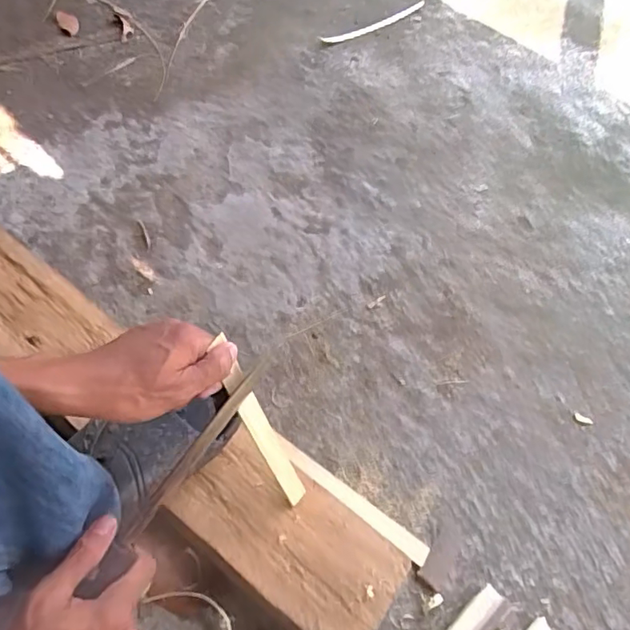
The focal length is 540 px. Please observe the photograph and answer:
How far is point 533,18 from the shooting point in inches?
44.67

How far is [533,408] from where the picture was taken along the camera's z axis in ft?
2.296

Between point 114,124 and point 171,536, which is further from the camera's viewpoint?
point 114,124

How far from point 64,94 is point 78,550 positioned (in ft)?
2.607

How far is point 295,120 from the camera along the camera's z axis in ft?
3.027

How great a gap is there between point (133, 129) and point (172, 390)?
2.145 feet

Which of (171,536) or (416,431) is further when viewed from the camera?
(416,431)

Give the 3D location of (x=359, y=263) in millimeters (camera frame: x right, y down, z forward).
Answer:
(63, -77, 790)

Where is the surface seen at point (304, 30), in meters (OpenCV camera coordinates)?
(-0.021, -0.571, 1.039)

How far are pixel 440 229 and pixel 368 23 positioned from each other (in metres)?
0.539

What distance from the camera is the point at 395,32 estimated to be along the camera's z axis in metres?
1.075

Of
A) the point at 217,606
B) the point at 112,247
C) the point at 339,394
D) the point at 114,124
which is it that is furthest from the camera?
the point at 114,124

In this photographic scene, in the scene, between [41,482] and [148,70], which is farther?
[148,70]

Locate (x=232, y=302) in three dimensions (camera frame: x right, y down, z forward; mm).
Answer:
(-116, -20, 749)

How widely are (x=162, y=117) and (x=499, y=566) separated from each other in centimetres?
81.4

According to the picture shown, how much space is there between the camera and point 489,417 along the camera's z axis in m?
0.688

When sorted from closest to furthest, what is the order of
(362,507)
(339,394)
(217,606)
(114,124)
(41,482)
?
(41,482), (217,606), (362,507), (339,394), (114,124)

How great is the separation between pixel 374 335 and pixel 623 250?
0.419 meters

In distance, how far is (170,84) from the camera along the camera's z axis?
929 mm

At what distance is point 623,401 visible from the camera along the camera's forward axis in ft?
2.338

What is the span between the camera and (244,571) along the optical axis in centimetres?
53.5

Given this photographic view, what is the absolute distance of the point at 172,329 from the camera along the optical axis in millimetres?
404

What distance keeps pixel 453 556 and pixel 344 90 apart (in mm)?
771
